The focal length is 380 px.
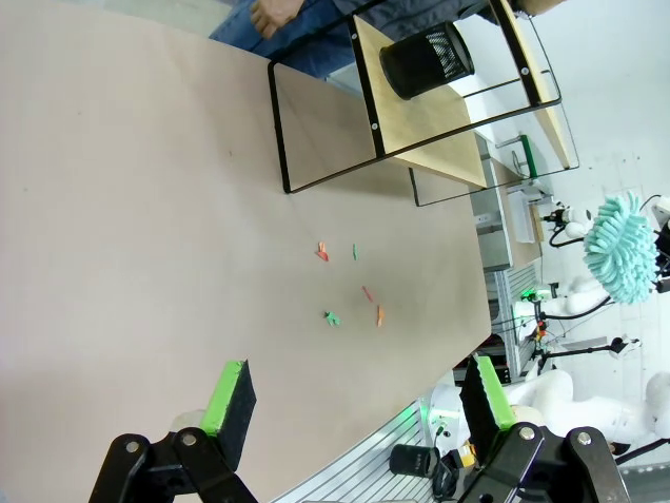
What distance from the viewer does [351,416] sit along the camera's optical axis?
1.751 ft

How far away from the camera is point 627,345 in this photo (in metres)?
1.838

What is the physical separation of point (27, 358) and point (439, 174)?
0.550 metres

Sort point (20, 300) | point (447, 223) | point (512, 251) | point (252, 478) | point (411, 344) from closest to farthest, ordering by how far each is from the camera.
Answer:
point (20, 300)
point (252, 478)
point (411, 344)
point (447, 223)
point (512, 251)

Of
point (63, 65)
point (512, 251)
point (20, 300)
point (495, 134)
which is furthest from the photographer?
point (495, 134)

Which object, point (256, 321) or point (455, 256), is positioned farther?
point (455, 256)

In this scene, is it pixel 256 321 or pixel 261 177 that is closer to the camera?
pixel 256 321

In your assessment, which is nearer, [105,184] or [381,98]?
[105,184]

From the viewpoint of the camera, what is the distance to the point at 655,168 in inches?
100.48

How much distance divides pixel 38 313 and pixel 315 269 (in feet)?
1.179

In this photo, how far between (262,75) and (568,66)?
3.412 metres

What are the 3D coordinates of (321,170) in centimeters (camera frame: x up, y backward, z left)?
(12.5, -58.1, 2.0)

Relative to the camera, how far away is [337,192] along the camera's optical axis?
1.976ft

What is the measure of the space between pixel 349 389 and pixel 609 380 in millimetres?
3847

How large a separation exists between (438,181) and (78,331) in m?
0.867

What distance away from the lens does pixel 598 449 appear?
80mm

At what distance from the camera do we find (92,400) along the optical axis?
0.271m

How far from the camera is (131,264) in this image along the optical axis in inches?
12.89

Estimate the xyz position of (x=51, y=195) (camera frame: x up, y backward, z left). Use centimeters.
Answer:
(5.1, -27.2, 25.4)

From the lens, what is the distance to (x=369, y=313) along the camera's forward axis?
0.614 meters

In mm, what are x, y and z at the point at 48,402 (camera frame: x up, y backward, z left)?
(-126, -238, 241)

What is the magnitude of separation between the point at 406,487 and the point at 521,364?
146.0 cm

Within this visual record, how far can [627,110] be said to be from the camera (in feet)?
8.672
